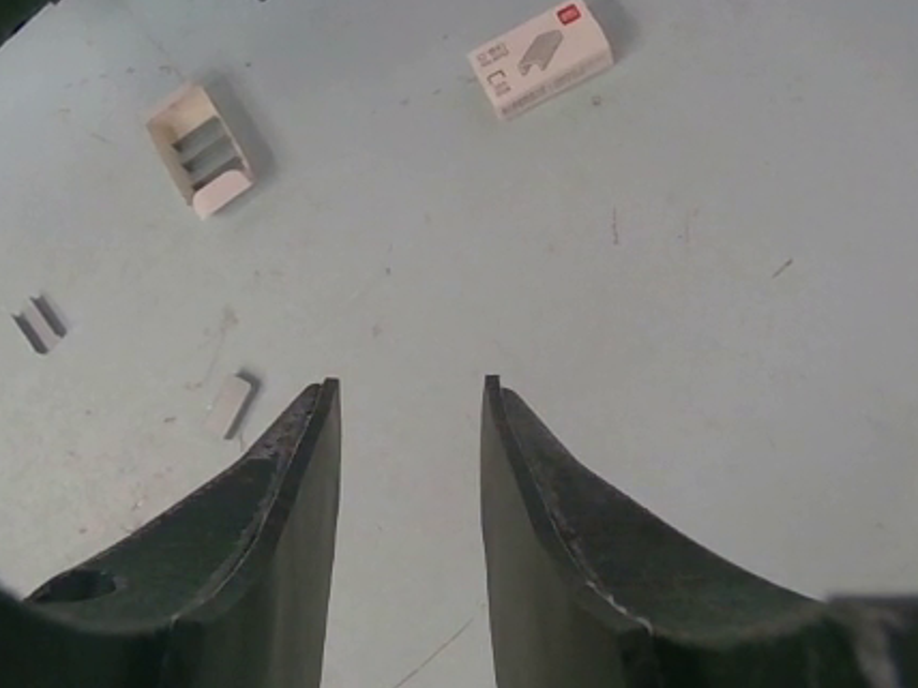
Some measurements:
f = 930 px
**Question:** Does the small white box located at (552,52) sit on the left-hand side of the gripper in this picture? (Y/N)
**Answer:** N.

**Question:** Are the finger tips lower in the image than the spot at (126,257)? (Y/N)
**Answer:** Y.

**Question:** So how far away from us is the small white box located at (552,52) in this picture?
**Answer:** 38.7 cm.

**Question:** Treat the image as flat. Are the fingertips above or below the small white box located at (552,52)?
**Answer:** Below.

